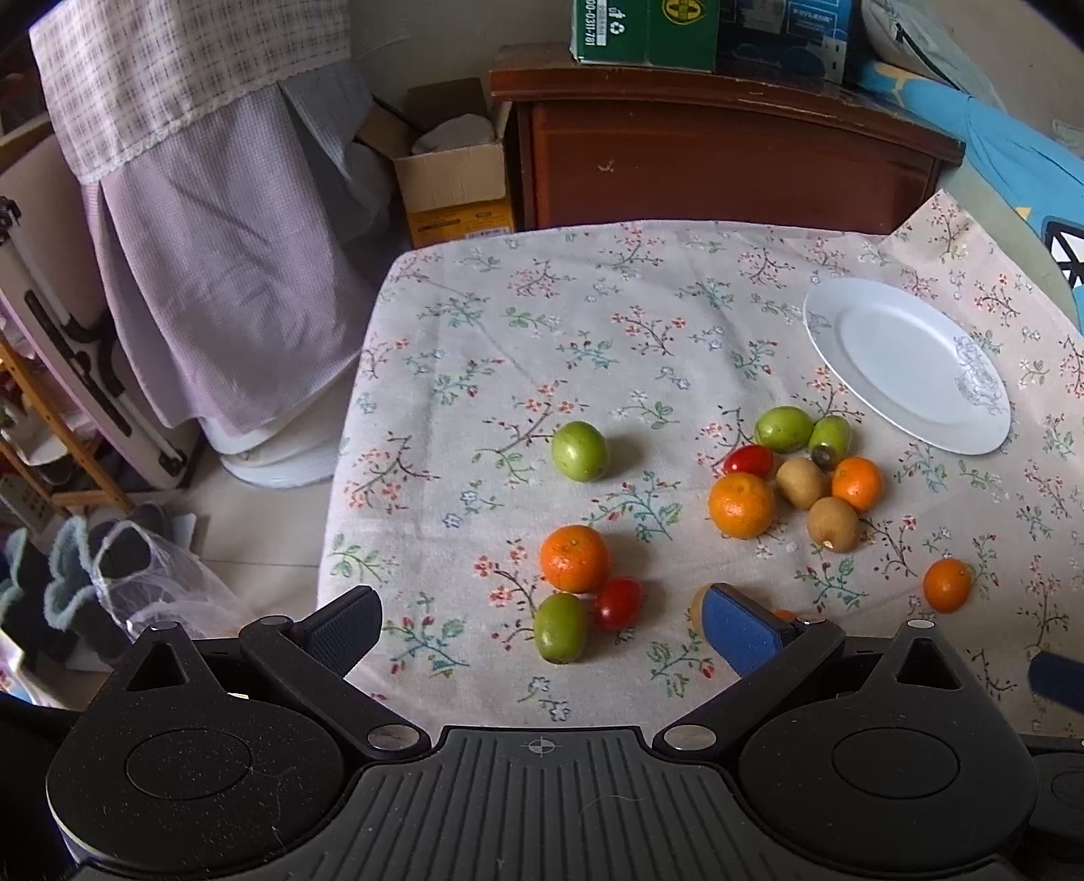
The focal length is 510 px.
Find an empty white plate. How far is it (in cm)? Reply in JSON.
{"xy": [908, 366], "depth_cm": 32.2}
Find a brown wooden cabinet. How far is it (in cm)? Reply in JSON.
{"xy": [712, 156], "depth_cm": 38.0}
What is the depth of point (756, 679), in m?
0.07
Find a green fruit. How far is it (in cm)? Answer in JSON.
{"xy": [560, 626], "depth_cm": 20.4}
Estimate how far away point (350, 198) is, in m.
0.47
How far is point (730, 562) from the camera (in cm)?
24.0
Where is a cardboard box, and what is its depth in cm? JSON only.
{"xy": [454, 182], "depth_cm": 50.3}
